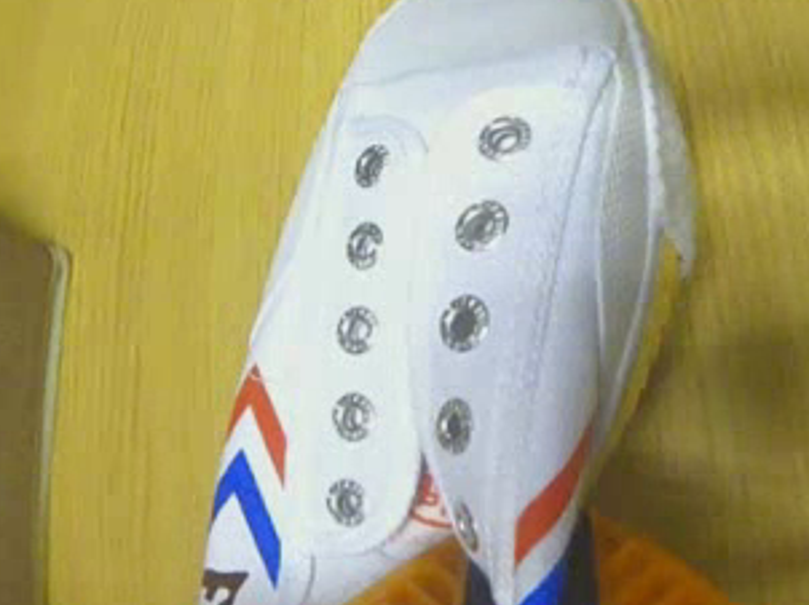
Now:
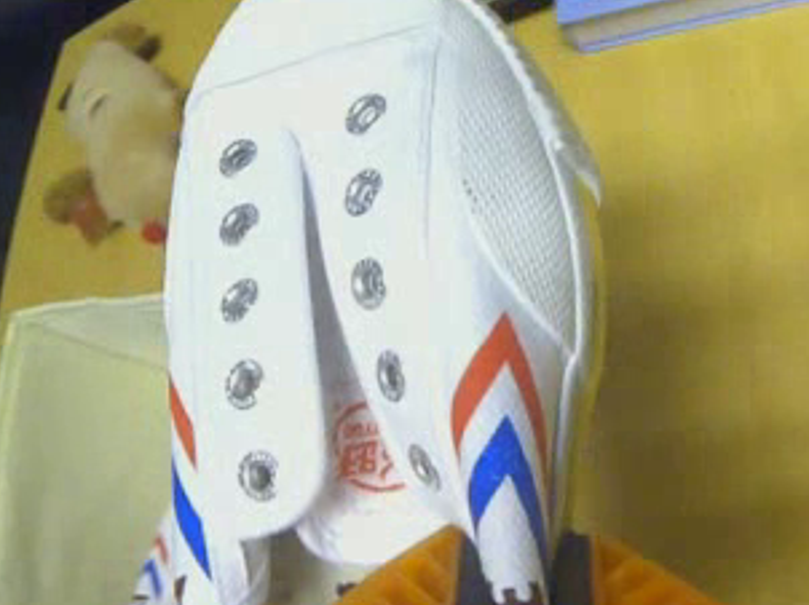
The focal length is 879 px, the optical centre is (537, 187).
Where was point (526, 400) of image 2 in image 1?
moved
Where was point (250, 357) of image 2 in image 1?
moved
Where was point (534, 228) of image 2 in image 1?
moved
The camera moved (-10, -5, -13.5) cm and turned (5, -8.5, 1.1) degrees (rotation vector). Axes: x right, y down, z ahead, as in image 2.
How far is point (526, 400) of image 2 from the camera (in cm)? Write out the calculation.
In image 1: it moved, so can't triangulate
Depth ≈ 13.5 cm
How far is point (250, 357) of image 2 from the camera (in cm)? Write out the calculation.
In image 1: it moved, so can't triangulate
Depth ≈ 14.4 cm
